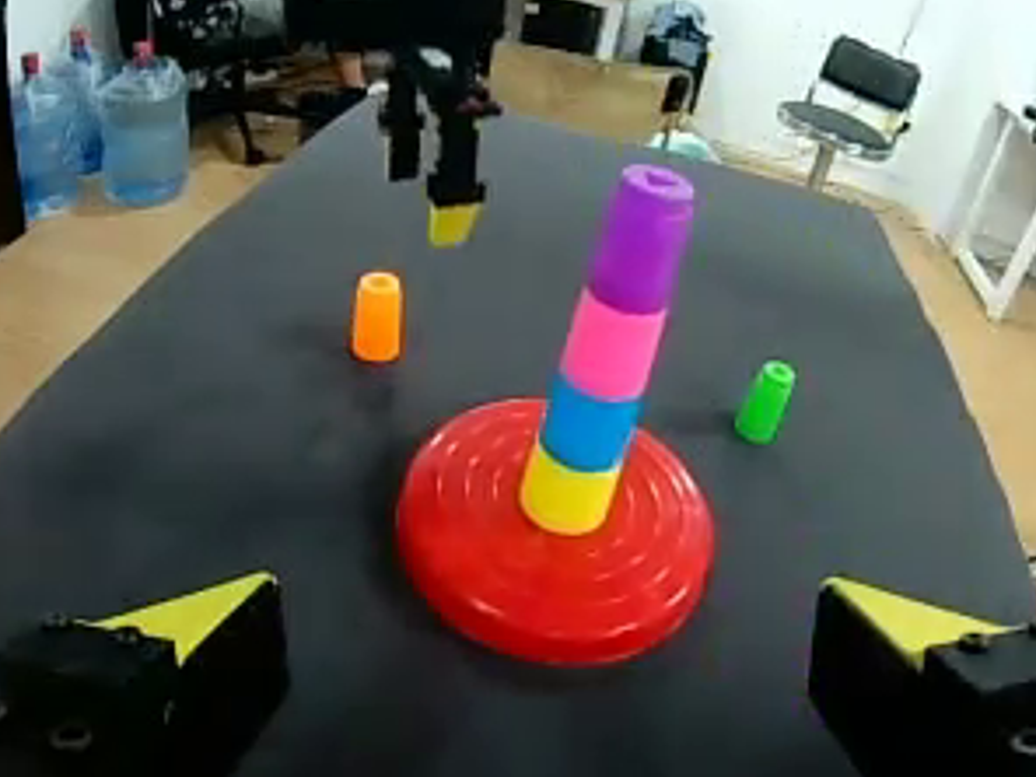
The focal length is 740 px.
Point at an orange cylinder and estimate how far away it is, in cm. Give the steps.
Pixel: (379, 316)
Opposite edges: (373, 363), (380, 272)
Size in the image = √((380 - 373)² + (363 - 272)²) = 91 px
Actual size ≈ 6.2 cm
Depth = focal length · actual size / size in the image = 740 · 6.2 / 91 = 50.4 cm
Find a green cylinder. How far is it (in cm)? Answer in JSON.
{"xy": [764, 397], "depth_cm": 47.3}
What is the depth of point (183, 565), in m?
0.33
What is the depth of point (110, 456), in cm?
36.9
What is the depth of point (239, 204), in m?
0.64
